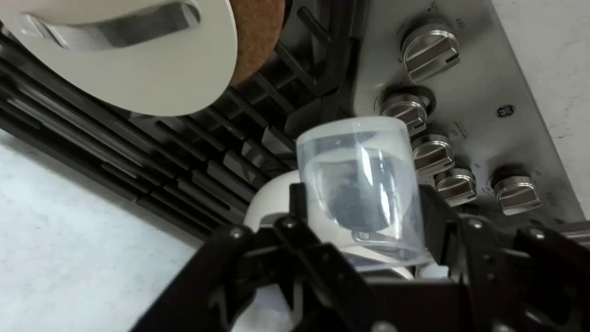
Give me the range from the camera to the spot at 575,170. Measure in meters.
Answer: around 0.378 meters
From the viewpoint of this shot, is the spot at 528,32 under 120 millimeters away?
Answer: no
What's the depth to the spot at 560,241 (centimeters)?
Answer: around 11.2 centimeters
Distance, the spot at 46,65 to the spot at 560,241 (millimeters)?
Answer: around 424 millimeters
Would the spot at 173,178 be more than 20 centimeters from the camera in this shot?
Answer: yes
